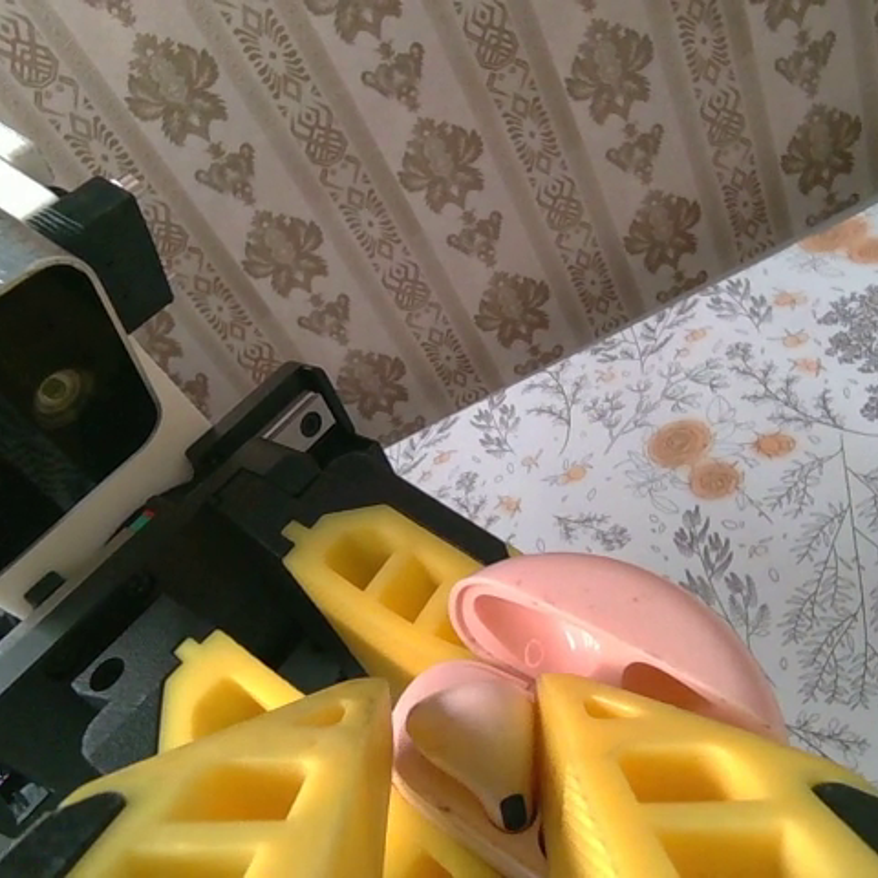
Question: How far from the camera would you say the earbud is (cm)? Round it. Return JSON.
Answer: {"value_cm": 9}

